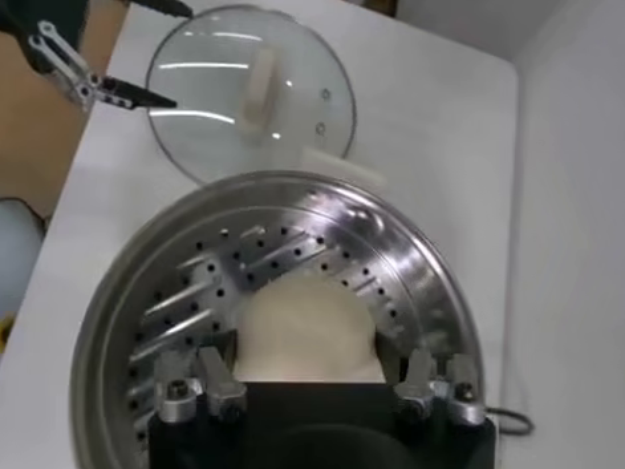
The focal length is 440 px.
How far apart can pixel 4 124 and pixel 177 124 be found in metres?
0.970

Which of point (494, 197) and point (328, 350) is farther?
point (494, 197)

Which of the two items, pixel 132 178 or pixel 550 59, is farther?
pixel 550 59

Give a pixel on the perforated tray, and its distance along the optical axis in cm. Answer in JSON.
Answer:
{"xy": [175, 338], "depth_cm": 34.1}

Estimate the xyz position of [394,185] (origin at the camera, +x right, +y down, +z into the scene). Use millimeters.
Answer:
(111, -67, 602)

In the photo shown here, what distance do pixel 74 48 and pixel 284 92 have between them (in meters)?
0.307

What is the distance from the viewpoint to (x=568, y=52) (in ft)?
2.068

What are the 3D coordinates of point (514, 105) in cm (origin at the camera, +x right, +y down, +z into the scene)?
(31.1, -19.9, 69.2)

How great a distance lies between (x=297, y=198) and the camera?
1.166 feet

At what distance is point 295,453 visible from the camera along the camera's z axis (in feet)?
0.414

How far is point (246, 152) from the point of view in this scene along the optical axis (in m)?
0.558

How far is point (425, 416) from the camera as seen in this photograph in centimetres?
14.9

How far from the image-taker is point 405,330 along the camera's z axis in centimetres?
37.4

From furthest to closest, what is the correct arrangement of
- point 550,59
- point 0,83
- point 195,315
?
point 0,83, point 550,59, point 195,315

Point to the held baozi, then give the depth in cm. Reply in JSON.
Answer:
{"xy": [301, 327], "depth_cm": 22.5}

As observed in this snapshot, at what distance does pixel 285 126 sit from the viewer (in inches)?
22.84

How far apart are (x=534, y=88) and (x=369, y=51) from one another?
260 mm

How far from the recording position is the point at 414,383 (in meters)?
0.160

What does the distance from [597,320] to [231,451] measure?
480 mm
